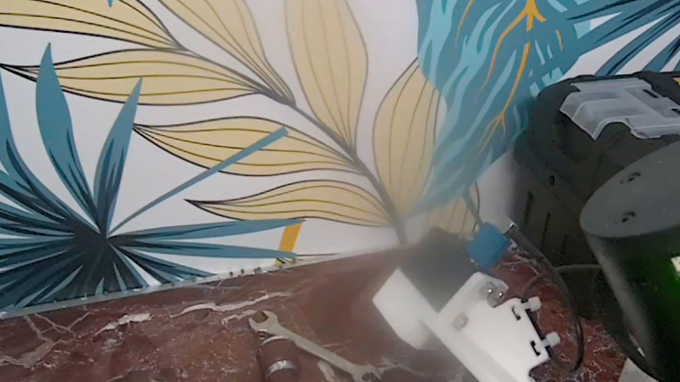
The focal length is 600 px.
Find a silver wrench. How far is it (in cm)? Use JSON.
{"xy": [262, 320], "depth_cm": 61.7}
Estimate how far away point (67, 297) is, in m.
0.67
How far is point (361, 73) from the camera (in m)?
0.64
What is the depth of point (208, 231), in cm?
67.5
